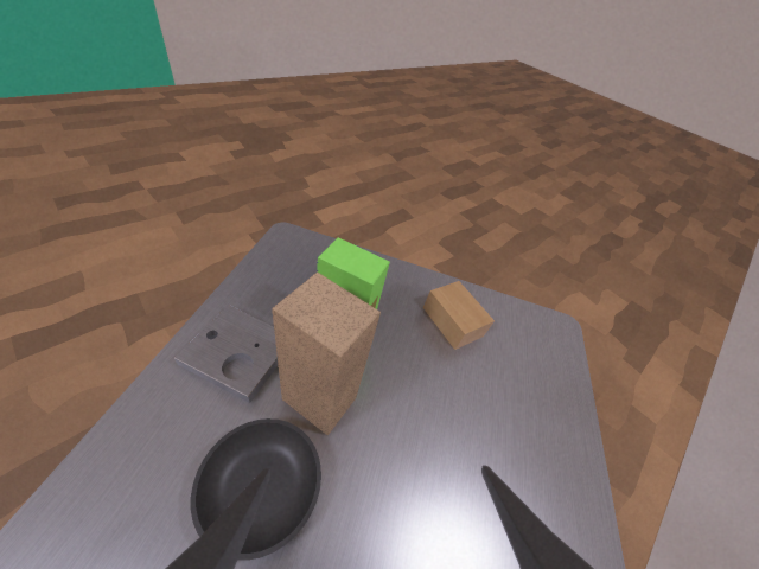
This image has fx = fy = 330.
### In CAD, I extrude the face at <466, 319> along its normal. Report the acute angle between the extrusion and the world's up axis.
About 0 degrees

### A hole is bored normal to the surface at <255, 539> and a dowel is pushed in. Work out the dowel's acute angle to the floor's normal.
About 44 degrees

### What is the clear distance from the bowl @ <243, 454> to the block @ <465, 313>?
About 0.17 metres

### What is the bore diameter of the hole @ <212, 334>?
About 0.01 metres

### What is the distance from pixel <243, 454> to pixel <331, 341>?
About 0.13 metres

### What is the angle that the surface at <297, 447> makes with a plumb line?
About 44 degrees

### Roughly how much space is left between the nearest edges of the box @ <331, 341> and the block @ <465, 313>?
About 0.11 metres

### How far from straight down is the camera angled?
About 43 degrees

